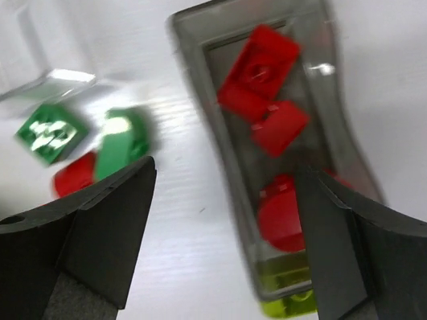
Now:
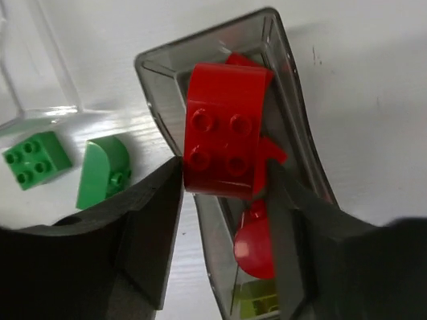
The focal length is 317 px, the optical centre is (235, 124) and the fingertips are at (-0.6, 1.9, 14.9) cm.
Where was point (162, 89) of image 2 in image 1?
[192, 56]
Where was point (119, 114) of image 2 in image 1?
[136, 86]
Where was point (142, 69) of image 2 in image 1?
[179, 29]
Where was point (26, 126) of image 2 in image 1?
[39, 96]
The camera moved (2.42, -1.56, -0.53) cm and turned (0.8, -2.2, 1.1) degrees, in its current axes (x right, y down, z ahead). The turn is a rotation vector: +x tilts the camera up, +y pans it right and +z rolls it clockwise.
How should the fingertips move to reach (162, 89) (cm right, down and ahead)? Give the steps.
Match in image 1: (192, 56)
Lens distortion: small
Without the rotation = (192, 56) rotated by (-0.8, 2.2, -1.1) degrees = (203, 62)
Shift in x = 203 - 162 = 41 px
Pixels from centre = 203 - 235 = -32 px
Depth = (focal length × move right - pixels from centre × move ahead) / shift = (317 × 2.42 - (-32) × (-0.53)) / 41 = (767.14 - 16.96) / 41 = 750.18 / 41 = 18.3 cm
Right of the camera = (x - centre x) × depth / focal length = (162 - 235) × 18.3 / 317 = -4.2 cm
Down from the camera = (y - centre y) × depth / focal length = (89 - 124) × 18.3 / 317 = -2.0 cm
From the fingertips = (right, down, depth) - fingertips = (-4.2, -2.0, 18.3) - (-0.6, 1.9, 14.9) = (-3.6, -3.9, 3.4) cm
Is that point where the fingertips would close? no
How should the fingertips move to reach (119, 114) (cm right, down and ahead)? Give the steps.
Match in image 1: (136, 86)
Lens distortion: small
Without the rotation = (136, 86) rotated by (-0.8, 2.2, -1.1) degrees = (149, 93)
Shift in x = 149 - 119 = 30 px
Pixels from centre = 149 - 235 = -86 px
Depth = (focal length × move right - pixels from centre × move ahead) / shift = (317 × 2.42 - (-86) × (-0.53)) / 30 = (767.14 - 45.58) / 30 = 721.56 / 30 = 24.1 cm
Right of the camera = (x - centre x) × depth / focal length = (119 - 235) × 24.1 / 317 = -8.8 cm
Down from the camera = (y - centre y) × depth / focal length = (114 - 124) × 24.1 / 317 = -0.8 cm
From the fingertips = (right, down, depth) - fingertips = (-8.8, -0.8, 24.1) - (-0.6, 1.9, 14.9) = (-8.2, -2.7, 9.2) cm
Is that point where the fingertips would close? no
